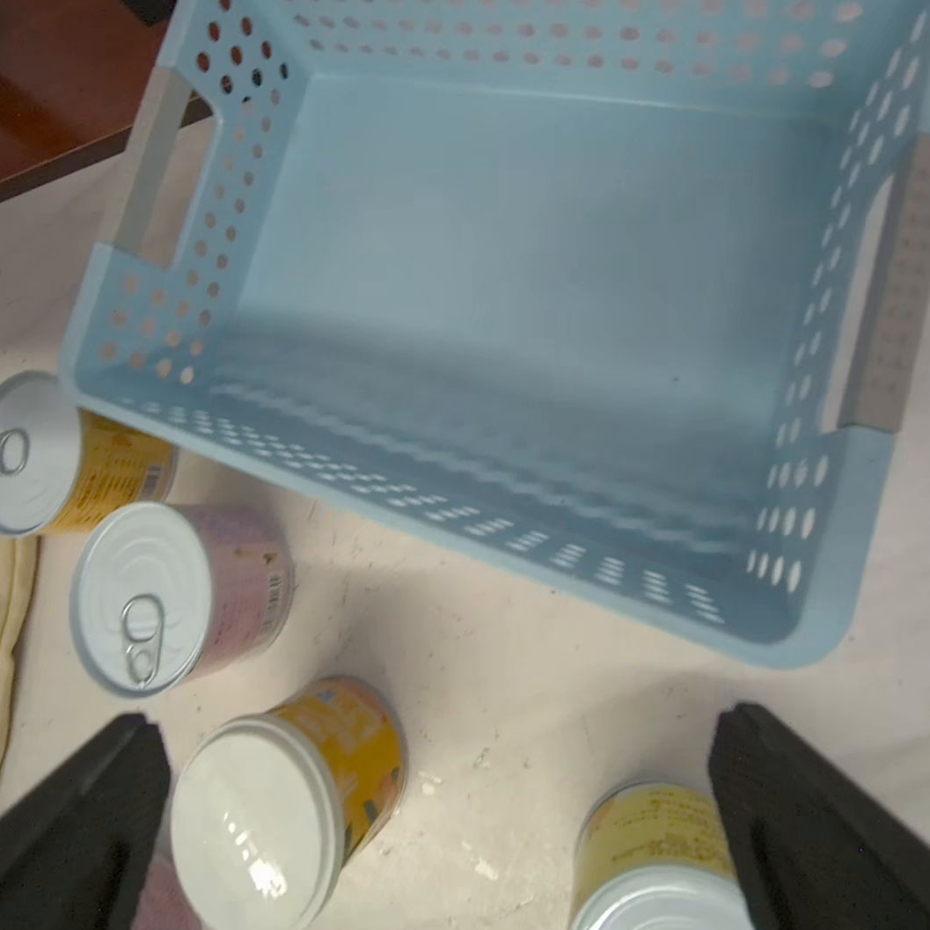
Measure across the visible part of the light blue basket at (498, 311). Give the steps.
Physical size ≈ 30.4 cm
Edges: (138, 119), (923, 308)
Size in the image = √((923 − 138)² + (308 − 119)²) = 807 px
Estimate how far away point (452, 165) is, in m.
0.307
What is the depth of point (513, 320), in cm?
28.3
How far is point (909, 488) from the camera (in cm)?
22.5
